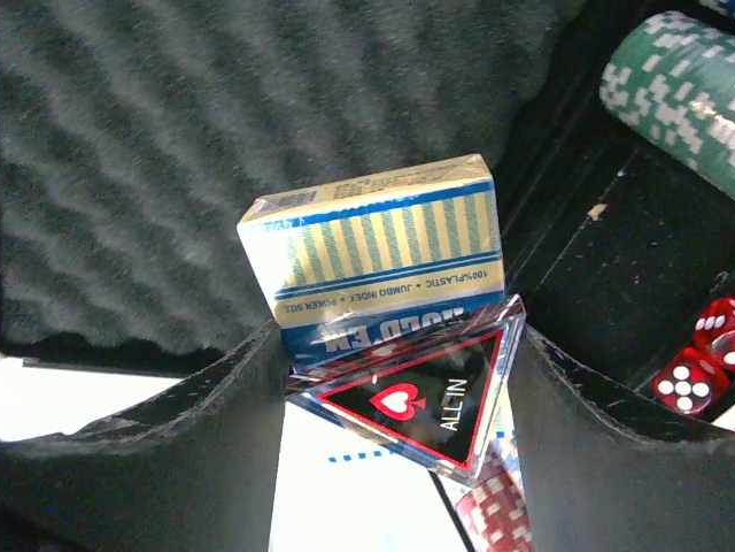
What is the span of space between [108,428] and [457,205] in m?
0.085

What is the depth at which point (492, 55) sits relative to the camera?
195 mm

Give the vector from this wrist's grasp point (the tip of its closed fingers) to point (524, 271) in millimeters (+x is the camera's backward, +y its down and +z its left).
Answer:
(-86, -20, -66)

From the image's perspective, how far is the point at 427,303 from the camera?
0.433 ft

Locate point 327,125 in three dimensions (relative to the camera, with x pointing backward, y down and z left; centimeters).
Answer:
(-20.3, -6.1, 1.6)

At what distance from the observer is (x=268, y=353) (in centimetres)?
12.3

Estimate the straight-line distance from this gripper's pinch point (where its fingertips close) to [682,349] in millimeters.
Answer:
103

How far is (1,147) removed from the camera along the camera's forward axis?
0.187 metres

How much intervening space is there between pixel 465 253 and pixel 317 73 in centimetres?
10.5

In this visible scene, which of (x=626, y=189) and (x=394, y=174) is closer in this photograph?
(x=394, y=174)

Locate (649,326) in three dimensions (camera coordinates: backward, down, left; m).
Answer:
(-0.195, 0.021, -0.116)

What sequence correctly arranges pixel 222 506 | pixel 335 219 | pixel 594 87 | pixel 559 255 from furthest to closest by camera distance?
pixel 559 255 > pixel 594 87 > pixel 335 219 > pixel 222 506

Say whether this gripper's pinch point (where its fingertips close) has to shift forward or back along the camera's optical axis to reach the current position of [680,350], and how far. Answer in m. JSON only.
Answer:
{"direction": "forward", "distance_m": 0.019}

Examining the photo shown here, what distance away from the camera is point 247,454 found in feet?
0.347

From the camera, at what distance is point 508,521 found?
21.2cm

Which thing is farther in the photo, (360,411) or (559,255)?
(559,255)

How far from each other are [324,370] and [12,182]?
0.149 m

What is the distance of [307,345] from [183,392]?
4.6 centimetres

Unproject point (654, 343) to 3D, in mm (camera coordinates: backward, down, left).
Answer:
(-194, 28, -117)

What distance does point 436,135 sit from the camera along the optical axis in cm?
21.4

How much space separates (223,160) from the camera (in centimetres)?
20.5

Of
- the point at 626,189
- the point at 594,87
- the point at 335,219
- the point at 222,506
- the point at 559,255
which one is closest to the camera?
the point at 222,506

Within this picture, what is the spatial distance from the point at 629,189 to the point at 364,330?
5.59 inches

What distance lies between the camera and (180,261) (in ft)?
0.762

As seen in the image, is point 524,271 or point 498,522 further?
point 524,271

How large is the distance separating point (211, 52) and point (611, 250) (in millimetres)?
179

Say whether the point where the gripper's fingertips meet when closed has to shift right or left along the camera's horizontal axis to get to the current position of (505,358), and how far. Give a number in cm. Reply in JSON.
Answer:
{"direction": "right", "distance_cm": 2.8}
